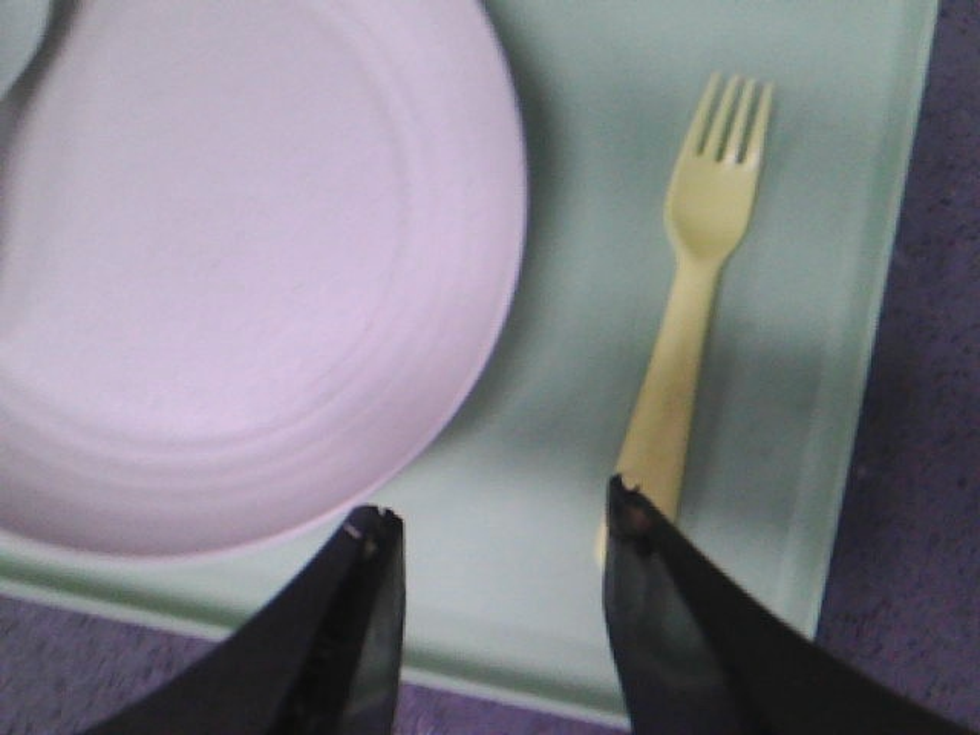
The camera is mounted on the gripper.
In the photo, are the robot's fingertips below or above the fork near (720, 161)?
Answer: below
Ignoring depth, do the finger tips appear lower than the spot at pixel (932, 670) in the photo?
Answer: no
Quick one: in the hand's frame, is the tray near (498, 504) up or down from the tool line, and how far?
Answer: down 60 mm
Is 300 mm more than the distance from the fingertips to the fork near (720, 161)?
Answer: yes
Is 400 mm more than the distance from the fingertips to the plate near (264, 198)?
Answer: yes
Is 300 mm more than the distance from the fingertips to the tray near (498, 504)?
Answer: yes
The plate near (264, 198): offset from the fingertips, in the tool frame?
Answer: left 74 mm, then up 32 mm, then forward 143 mm
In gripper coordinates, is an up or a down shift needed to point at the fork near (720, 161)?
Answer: up
